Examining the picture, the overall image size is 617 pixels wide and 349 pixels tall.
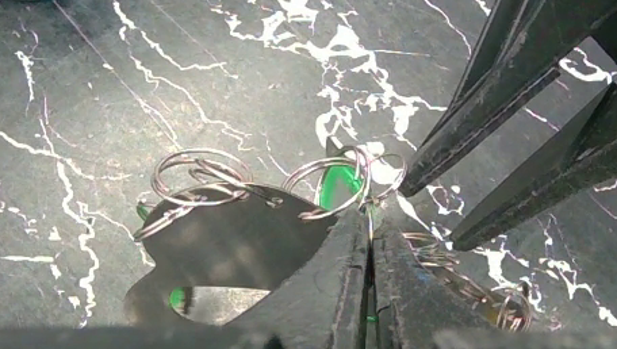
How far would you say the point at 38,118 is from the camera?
272 mm

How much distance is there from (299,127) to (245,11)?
73mm

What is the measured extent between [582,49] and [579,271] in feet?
0.442

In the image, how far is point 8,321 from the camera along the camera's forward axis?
23.7 cm

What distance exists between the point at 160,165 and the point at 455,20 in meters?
0.177

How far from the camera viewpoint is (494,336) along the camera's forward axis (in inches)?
1.28

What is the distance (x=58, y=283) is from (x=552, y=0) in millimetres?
211

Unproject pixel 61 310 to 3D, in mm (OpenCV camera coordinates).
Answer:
(-95, 52, 240)

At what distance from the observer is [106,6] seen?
0.300 meters

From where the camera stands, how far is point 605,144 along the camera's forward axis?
0.128 metres

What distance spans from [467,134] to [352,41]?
17.6cm

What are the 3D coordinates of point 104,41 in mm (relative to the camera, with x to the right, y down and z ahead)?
(-97, -64, 292)

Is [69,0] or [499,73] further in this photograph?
[69,0]

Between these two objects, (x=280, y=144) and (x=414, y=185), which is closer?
(x=414, y=185)

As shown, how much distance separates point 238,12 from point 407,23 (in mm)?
91

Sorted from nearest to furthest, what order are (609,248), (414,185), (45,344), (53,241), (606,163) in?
(45,344) < (606,163) < (414,185) < (53,241) < (609,248)

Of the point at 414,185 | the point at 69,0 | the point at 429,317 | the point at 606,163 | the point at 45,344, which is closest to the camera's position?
the point at 45,344

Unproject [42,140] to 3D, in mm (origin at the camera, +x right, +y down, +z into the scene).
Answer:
(-114, -15, 268)

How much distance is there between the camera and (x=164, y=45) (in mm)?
294

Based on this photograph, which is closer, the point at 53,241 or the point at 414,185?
the point at 414,185

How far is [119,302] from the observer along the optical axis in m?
0.243

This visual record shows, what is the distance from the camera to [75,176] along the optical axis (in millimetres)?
263

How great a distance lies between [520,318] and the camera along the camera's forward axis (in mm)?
246
